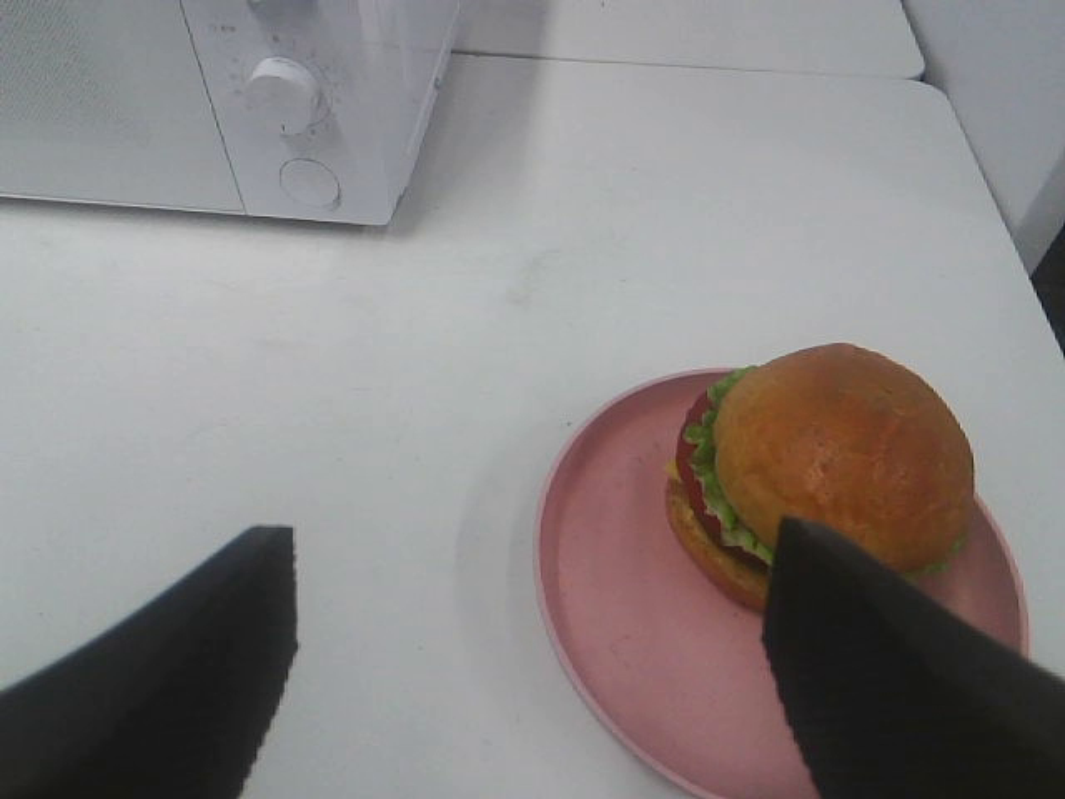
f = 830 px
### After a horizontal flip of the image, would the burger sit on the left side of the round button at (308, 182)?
yes

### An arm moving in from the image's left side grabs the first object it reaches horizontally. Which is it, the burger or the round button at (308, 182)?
the round button

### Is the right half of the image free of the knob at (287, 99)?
yes

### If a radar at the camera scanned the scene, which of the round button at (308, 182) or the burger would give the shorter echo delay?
the burger

